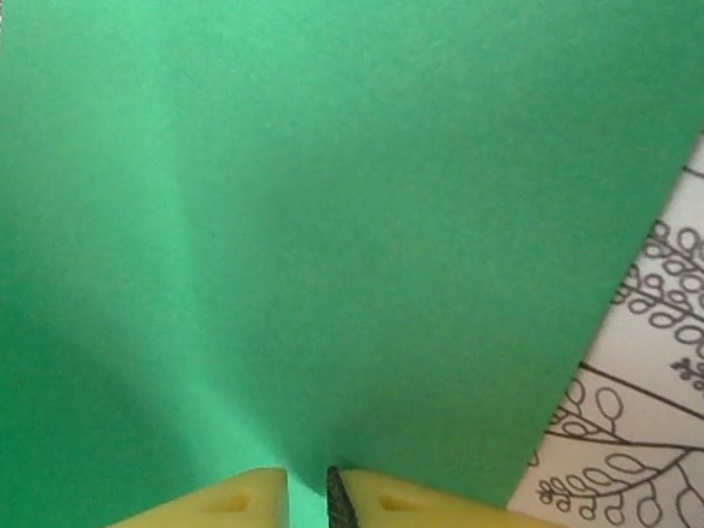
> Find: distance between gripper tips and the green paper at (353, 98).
6cm
